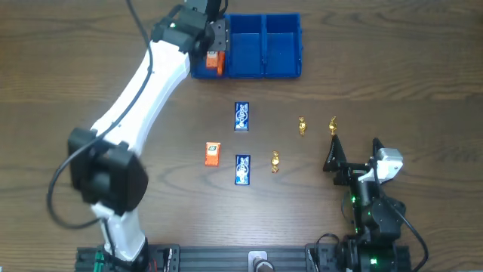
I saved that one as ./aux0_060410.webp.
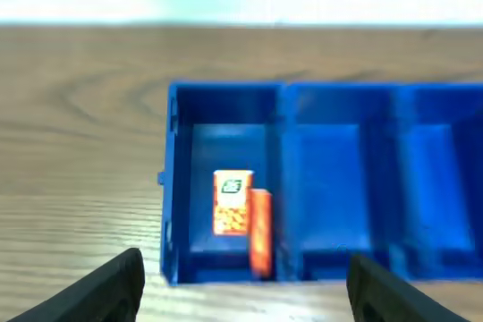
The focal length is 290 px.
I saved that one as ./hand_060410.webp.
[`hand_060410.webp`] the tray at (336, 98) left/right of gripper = right
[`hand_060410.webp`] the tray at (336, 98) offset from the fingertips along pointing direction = 0.19 meters
